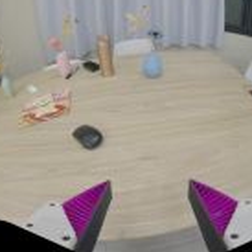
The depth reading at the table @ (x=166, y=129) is 467 mm.
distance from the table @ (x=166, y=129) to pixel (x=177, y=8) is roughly 1251 mm
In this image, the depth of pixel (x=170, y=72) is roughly 747 mm.
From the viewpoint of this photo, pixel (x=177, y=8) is 1080 mm away.
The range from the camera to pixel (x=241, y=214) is 68 mm.
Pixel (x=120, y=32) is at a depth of 1205 mm.
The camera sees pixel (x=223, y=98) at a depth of 562 mm.
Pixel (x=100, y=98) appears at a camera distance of 625 mm.
